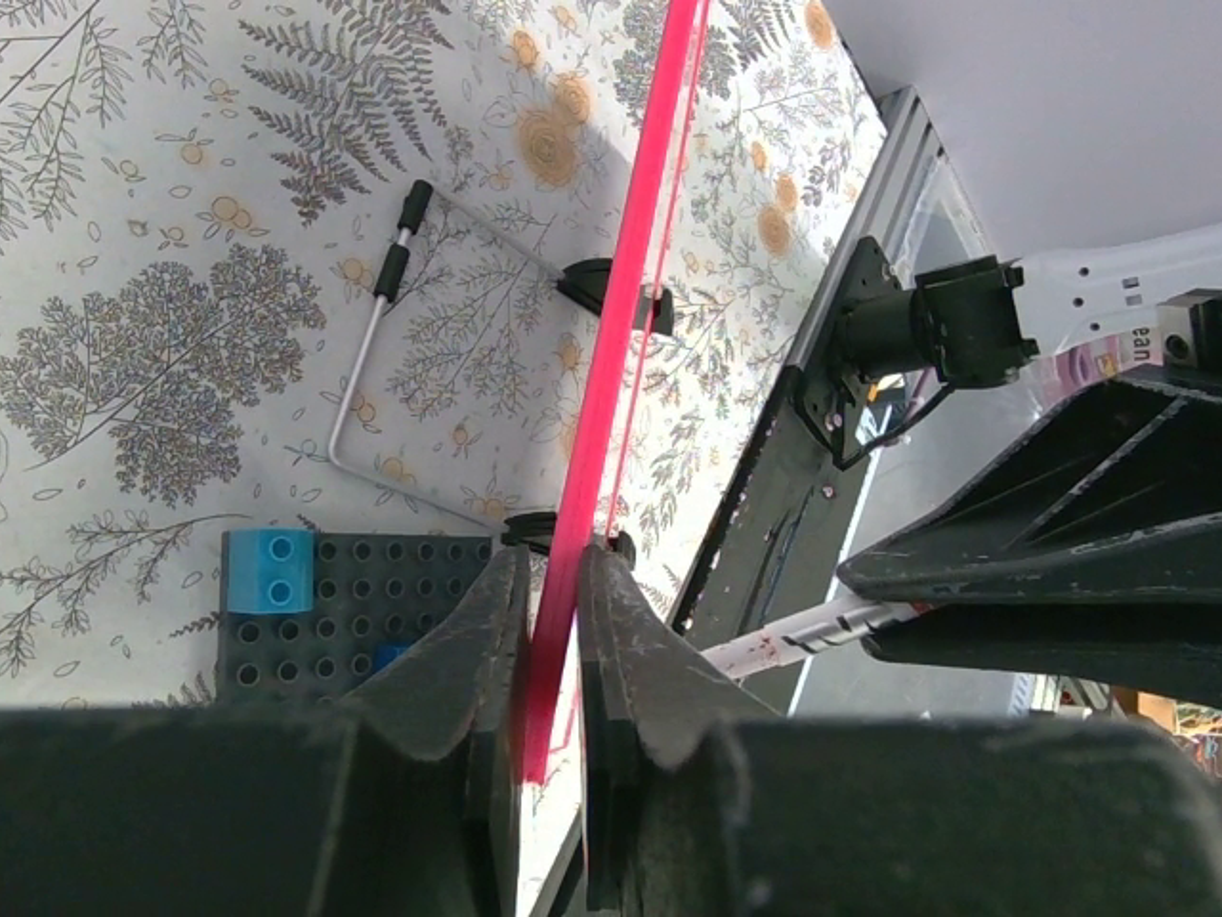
To move the blue block at (264, 554) off the picture by the shortest route, should it be slid left or right?
left
Sweeping your gaze up the frame from its lower edge, which would you notice first, the black grip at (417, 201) or the blue block at (264, 554)?
the blue block
With the camera held level facing north, which way from centre lies the black grip, west or east?
west
